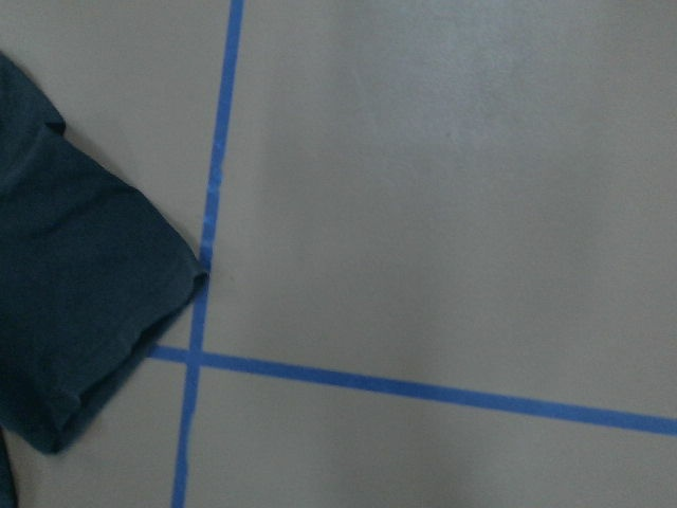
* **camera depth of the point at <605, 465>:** 30 cm
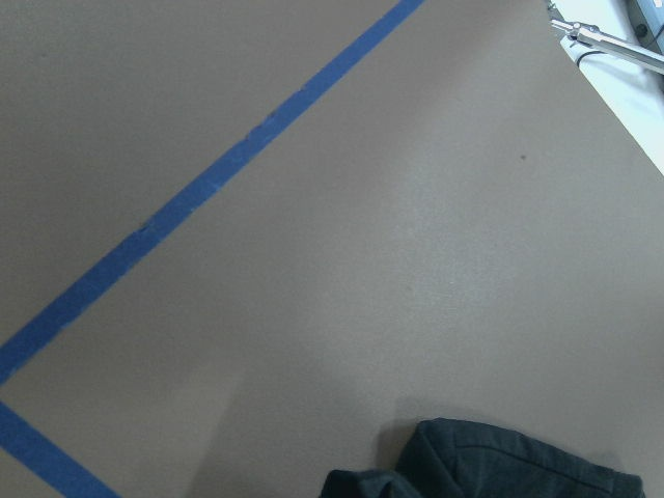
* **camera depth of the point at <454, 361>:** 25 cm
